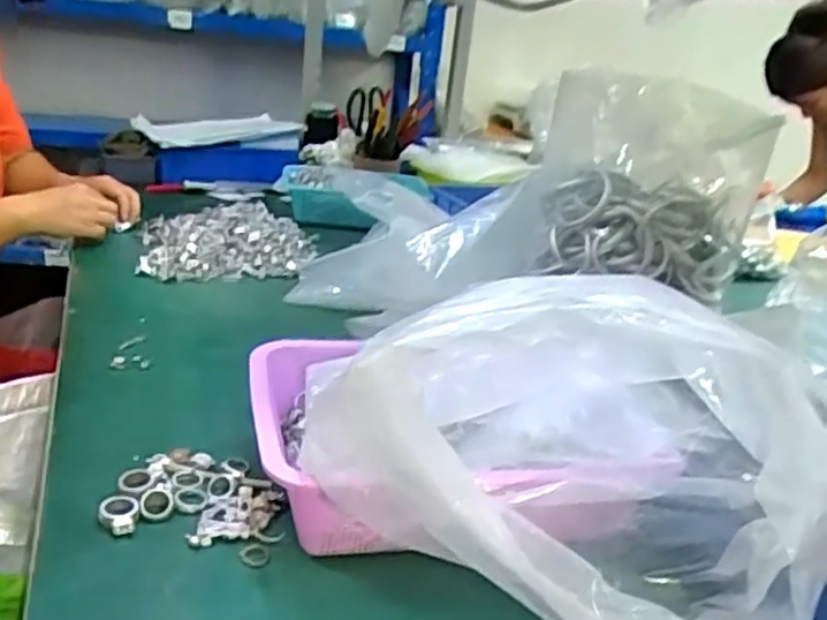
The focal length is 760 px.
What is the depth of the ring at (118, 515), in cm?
52.2
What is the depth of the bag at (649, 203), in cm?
74.4
